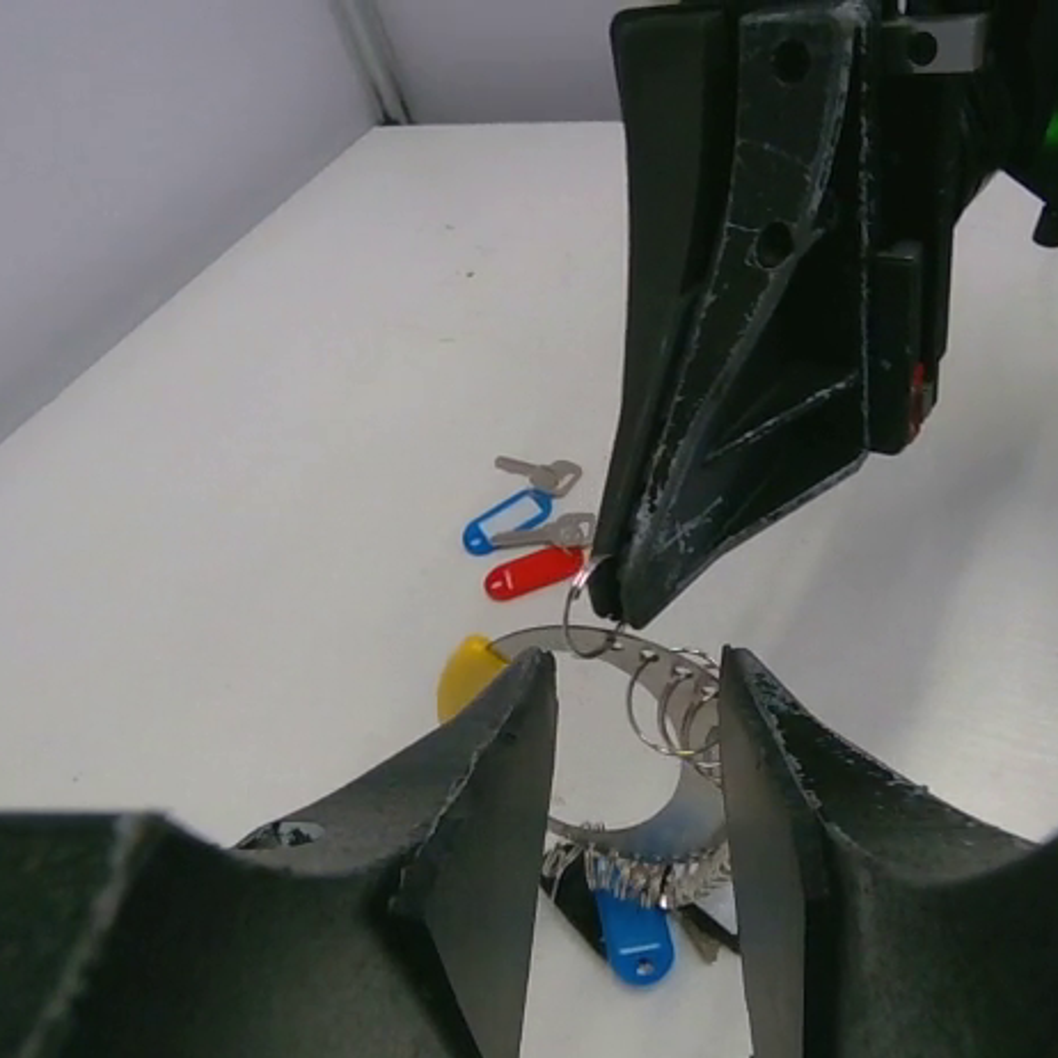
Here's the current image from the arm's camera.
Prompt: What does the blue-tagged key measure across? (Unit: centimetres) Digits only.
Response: 2.2

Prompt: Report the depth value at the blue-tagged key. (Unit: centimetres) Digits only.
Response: 29.4

